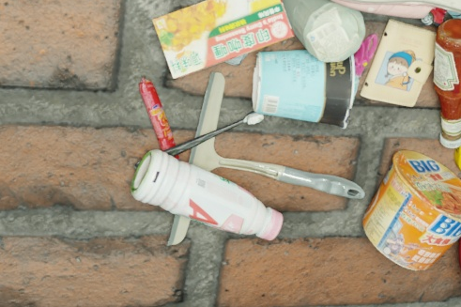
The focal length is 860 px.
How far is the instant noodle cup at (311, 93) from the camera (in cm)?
110.7
